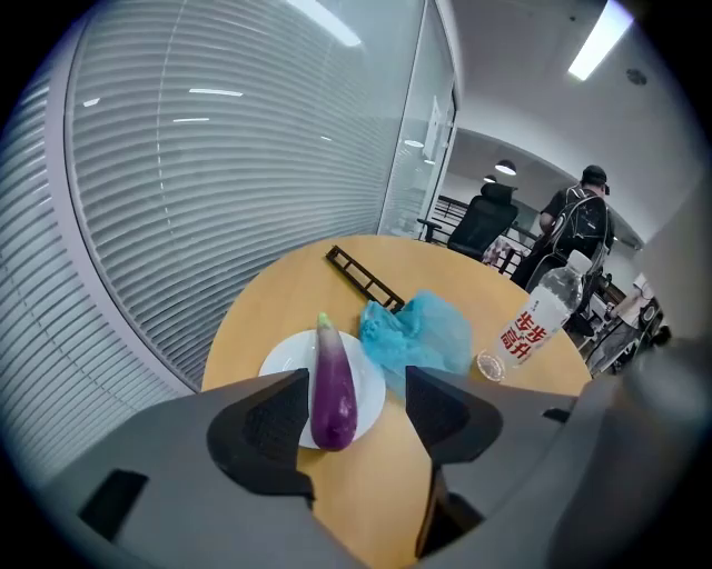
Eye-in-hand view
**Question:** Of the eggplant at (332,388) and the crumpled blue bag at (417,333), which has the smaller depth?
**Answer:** The eggplant.

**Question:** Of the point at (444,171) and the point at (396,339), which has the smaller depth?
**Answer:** The point at (396,339).

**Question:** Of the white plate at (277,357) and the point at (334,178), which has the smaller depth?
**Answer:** The white plate at (277,357).

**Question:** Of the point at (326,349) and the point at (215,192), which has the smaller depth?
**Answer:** The point at (326,349).

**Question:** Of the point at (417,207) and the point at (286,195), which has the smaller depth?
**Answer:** The point at (286,195).

